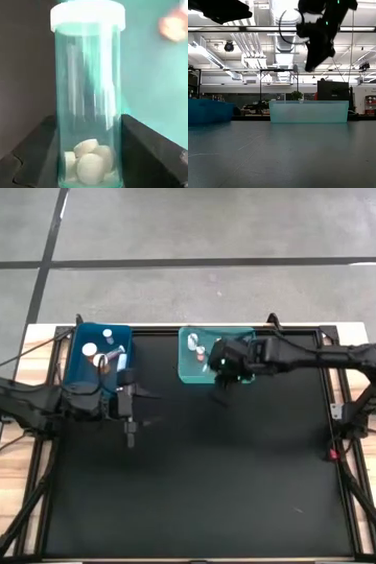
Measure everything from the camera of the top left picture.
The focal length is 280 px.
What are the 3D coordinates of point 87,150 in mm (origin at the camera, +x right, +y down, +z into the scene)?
(-2, 18, 92)

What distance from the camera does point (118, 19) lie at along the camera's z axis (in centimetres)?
9.4

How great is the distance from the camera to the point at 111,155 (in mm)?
94

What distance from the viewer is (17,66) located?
26.1cm

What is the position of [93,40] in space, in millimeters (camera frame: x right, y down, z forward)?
(0, -17, 91)

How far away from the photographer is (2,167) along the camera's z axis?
0.066 meters

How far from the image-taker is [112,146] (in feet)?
0.311

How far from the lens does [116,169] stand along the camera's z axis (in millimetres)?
95

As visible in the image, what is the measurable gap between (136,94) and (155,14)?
0.086 m

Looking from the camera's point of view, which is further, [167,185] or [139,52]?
[139,52]

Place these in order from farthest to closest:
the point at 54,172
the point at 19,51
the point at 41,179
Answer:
1. the point at 19,51
2. the point at 54,172
3. the point at 41,179

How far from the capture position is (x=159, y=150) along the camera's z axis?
0.255 ft

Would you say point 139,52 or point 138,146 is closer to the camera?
point 138,146

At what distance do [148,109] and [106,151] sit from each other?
0.193 m

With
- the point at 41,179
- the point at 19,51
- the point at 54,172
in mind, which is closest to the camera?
the point at 41,179

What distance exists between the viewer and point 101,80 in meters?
0.092

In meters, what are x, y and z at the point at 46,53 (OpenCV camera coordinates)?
(-0.046, -0.039, 0.268)

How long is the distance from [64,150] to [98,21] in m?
0.043

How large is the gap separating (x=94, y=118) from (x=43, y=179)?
0.031 metres

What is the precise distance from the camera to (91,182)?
90 millimetres

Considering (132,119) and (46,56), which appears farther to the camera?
(46,56)

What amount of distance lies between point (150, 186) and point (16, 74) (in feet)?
0.684

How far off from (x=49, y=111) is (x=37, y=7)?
104mm
